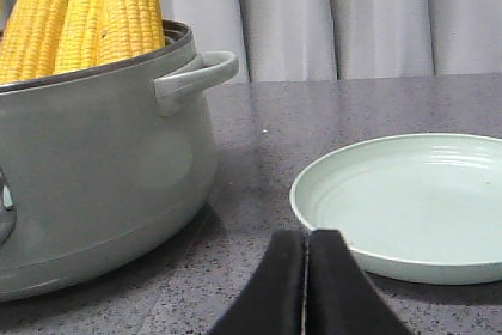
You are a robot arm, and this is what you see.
Distance from the claw tips to the light green plate is estimated at 0.310 meters.
Distance from the claw tips to the corn @ column 25, row 55 is estimated at 0.396 meters.
